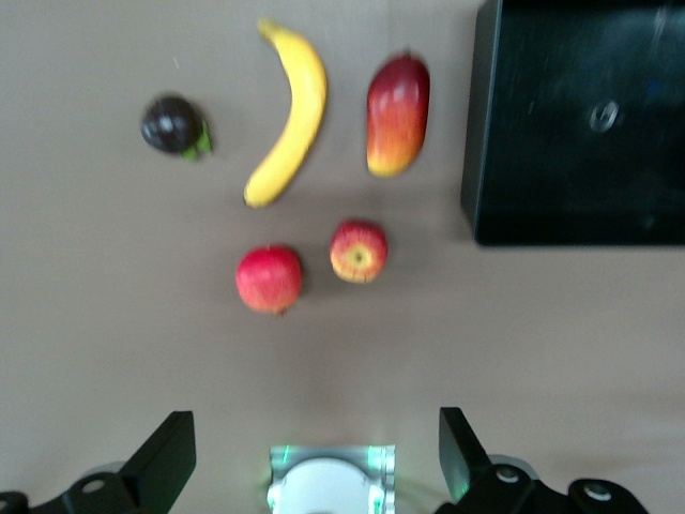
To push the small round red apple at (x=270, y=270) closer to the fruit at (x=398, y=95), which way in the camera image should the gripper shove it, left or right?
right

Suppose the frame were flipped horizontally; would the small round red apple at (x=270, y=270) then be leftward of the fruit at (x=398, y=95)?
no

